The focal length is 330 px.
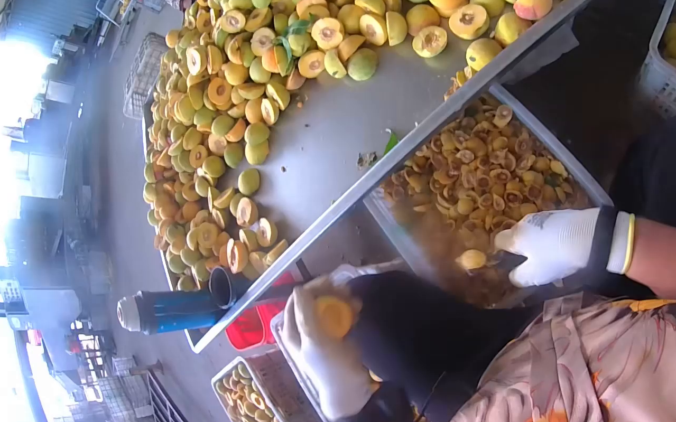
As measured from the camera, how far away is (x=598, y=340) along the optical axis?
0.646ft

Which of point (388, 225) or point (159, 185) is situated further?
point (159, 185)

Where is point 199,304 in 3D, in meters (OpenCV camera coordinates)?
(-0.325, 0.213, 0.681)

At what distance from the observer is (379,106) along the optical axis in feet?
1.71

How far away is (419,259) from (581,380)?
45.0 centimetres

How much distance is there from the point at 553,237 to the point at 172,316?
2.371 ft

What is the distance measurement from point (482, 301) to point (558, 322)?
11.44 inches

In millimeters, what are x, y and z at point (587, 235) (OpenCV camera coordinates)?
(234, 28, 243)

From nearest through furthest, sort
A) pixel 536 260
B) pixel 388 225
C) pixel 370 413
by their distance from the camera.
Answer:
pixel 536 260
pixel 370 413
pixel 388 225

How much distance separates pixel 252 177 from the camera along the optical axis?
27.49 inches

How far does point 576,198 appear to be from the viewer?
18.63 inches

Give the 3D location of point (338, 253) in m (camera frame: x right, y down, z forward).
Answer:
(0.000, 0.140, 1.073)

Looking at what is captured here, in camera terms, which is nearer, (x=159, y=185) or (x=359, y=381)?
(x=359, y=381)

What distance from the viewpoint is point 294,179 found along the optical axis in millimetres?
639

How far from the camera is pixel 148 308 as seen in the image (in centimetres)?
60.8

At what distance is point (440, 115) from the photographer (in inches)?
15.88

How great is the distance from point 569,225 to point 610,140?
0.50 m

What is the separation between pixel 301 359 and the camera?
34.4cm

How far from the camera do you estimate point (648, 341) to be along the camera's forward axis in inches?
5.69

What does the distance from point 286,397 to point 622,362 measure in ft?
3.38

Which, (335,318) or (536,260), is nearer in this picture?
(536,260)

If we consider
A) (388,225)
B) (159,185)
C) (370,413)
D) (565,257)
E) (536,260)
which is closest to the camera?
(565,257)

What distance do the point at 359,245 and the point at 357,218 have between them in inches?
3.31
